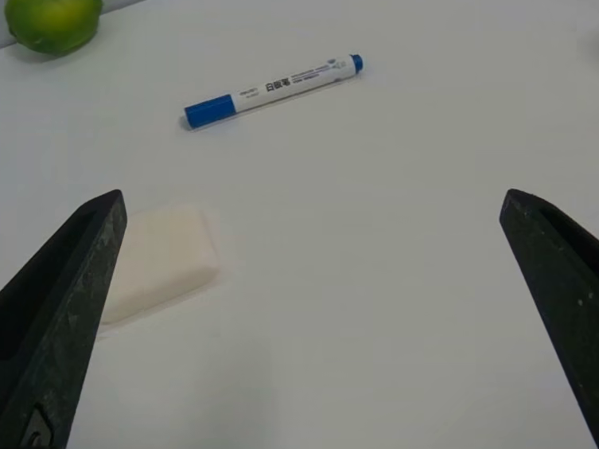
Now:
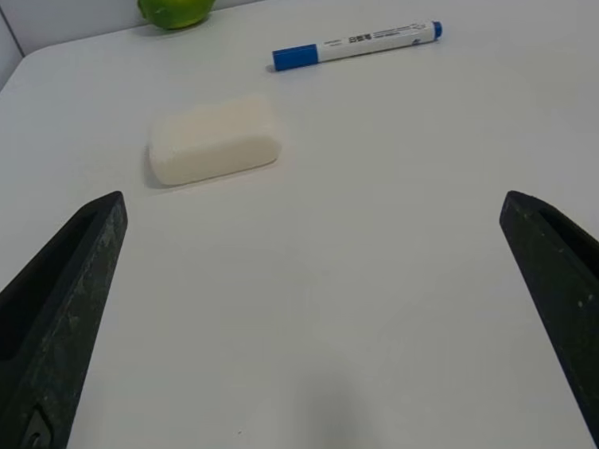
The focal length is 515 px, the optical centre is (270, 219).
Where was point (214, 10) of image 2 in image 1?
[101, 20]
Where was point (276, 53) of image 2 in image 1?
[188, 110]
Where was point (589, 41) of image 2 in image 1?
[508, 75]
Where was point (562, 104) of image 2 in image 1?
[488, 177]
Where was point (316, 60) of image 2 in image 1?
[233, 111]
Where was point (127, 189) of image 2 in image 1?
hidden
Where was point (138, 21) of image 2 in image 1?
[12, 37]
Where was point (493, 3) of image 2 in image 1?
[409, 6]
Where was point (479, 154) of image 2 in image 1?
[415, 255]
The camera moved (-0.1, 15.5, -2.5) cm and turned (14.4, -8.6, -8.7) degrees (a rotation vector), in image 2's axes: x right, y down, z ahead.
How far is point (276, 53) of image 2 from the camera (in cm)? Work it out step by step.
In image 1: (188, 110)
Lens distortion: small
Without the rotation = (188, 110) rotated by (-14.4, 8.6, 8.7) degrees = (274, 236)
Parallax in y = 236 - 53 = 183 px
Pixels from centre = 236 - 219 = 17 px
Depth = (focal length * move down - pixels from centre * move ahead) / parallax = (515 * 15.5 - 17 * (-2.5)) / 183 = (7982.5 - (-42.5)) / 183 = 8025 / 183 = 43.9 cm
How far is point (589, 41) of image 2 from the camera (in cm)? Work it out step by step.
In image 1: (508, 75)
Lens distortion: small
Without the rotation = (508, 75) rotated by (-14.4, 8.6, 8.7) degrees = (611, 247)
Parallax in y = 247 - 41 = 206 px
Pixels from centre = 247 - 219 = 28 px
Depth = (focal length * move down - pixels from centre * move ahead) / parallax = (515 * 15.5 - 28 * (-2.5)) / 206 = (7982.5 - (-70)) / 206 = 8052.5 / 206 = 39.1 cm
